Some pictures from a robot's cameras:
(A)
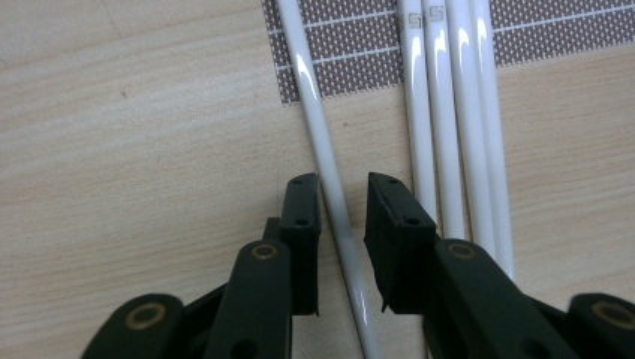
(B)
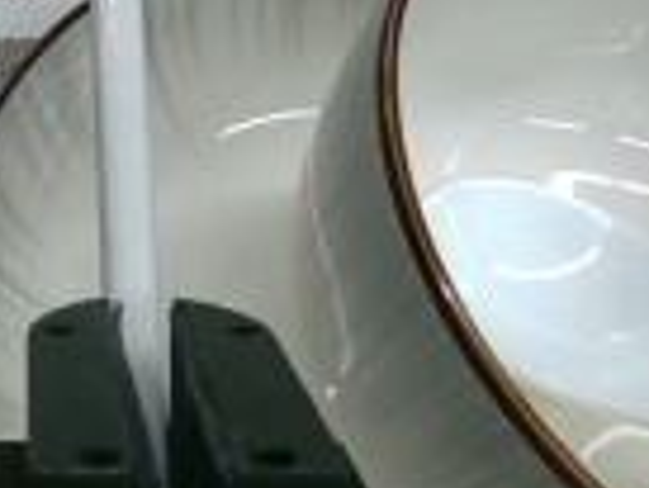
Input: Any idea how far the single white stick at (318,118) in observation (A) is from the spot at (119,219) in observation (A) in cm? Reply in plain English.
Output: roughly 7.6 cm
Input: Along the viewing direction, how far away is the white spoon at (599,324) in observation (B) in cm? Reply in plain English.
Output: I'd say 17.5 cm.
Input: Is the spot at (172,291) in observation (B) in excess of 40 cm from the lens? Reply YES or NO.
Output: NO
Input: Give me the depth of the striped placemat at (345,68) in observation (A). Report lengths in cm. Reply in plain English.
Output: 11.5 cm or so.
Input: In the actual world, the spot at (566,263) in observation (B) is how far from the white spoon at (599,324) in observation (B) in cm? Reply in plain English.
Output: Just about 1.1 cm.
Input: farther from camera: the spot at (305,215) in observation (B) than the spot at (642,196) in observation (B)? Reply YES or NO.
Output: NO
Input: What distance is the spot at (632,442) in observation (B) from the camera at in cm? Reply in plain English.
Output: 16.8 cm, roughly.
